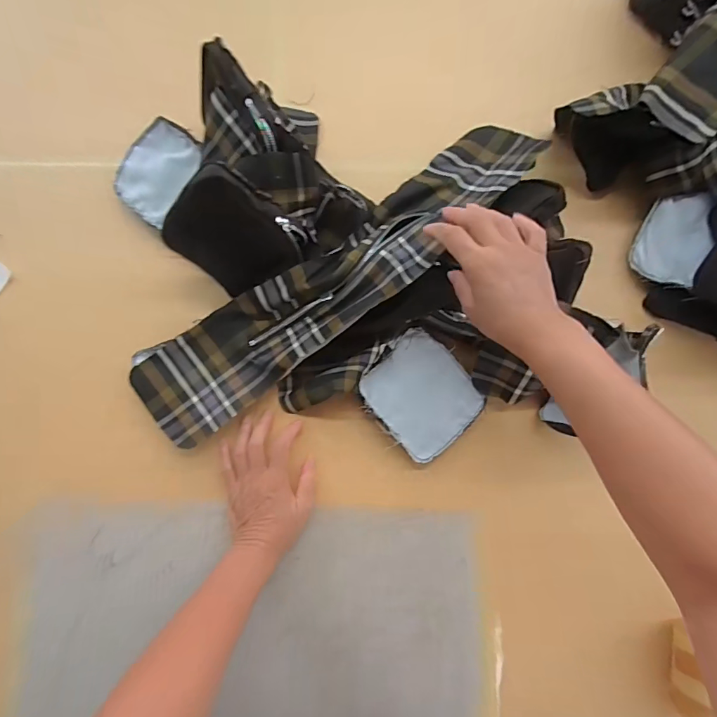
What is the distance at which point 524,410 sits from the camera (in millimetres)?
514

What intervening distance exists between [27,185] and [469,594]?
2.461ft

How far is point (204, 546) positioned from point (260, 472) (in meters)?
0.121

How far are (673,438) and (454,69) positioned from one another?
642mm

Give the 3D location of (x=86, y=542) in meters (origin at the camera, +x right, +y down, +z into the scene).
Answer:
(-0.327, 0.220, 0.461)

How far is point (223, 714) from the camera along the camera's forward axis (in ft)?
1.295

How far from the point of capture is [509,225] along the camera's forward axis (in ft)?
1.360

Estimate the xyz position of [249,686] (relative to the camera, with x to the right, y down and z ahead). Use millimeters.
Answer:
(-118, 356, 415)

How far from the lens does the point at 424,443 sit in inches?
19.24

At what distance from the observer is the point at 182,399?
18.89 inches

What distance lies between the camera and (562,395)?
0.357 m

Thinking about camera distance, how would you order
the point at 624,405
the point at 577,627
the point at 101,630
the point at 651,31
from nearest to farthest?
1. the point at 624,405
2. the point at 101,630
3. the point at 577,627
4. the point at 651,31

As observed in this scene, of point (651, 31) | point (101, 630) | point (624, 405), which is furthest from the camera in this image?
point (651, 31)

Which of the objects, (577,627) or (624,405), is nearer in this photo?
(624,405)

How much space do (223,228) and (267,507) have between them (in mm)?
302

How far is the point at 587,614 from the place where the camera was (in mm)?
470

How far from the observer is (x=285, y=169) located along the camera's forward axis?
45.5cm

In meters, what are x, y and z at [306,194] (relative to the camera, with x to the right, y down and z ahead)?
(-0.058, -0.175, 0.472)

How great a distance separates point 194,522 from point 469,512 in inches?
12.89

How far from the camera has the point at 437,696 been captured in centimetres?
45.2

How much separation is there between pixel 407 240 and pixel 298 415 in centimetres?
23.3

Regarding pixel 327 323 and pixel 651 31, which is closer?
pixel 327 323
